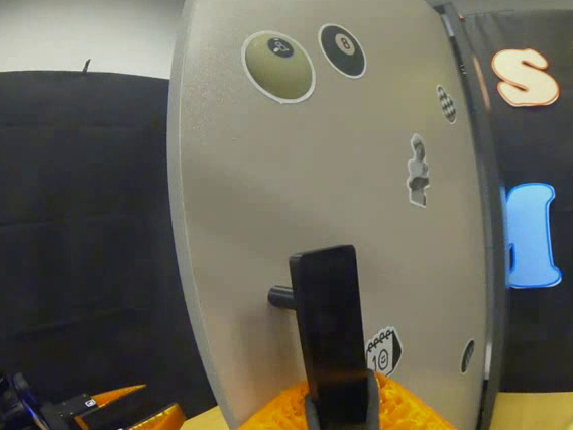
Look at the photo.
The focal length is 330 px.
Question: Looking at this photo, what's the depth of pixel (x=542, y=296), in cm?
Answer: 60.2 centimeters

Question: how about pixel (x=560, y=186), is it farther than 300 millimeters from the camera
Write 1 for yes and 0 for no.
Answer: 1

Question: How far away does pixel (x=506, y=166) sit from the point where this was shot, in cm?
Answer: 69.0 centimeters

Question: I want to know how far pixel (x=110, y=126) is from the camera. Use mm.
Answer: 805 millimeters

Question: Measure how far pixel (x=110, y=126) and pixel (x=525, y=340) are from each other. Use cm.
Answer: 132.3 centimeters

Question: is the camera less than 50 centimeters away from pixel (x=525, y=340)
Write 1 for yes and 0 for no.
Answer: 0

